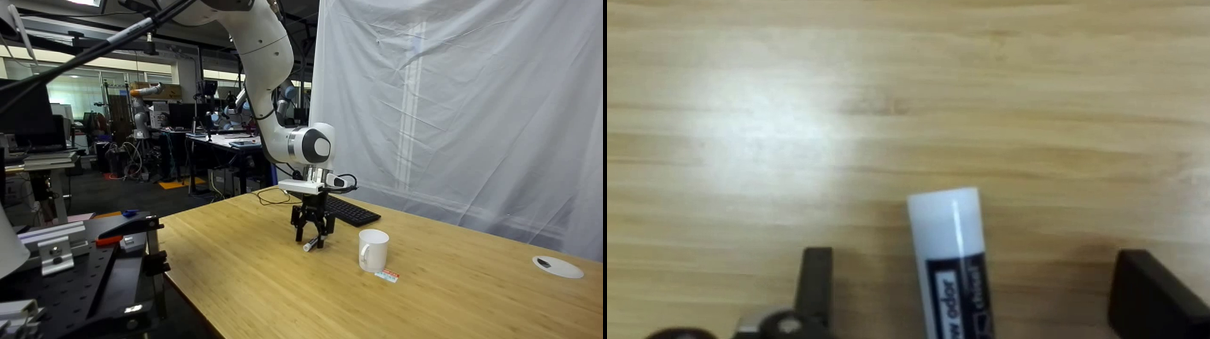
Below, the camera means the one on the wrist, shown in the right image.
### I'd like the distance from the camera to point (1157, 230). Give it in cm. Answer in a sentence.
Seen from the camera, point (1157, 230) lies at a depth of 17.3 centimetres.

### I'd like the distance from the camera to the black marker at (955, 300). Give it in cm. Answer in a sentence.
Seen from the camera, the black marker at (955, 300) lies at a depth of 15.3 centimetres.

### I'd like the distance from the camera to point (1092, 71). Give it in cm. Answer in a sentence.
Seen from the camera, point (1092, 71) lies at a depth of 17.4 centimetres.

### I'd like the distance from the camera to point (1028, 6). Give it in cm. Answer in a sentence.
Seen from the camera, point (1028, 6) lies at a depth of 17.4 centimetres.

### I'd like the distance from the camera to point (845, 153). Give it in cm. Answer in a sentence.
Seen from the camera, point (845, 153) lies at a depth of 17.4 centimetres.

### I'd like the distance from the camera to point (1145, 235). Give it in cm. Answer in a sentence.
Seen from the camera, point (1145, 235) lies at a depth of 17.3 centimetres.

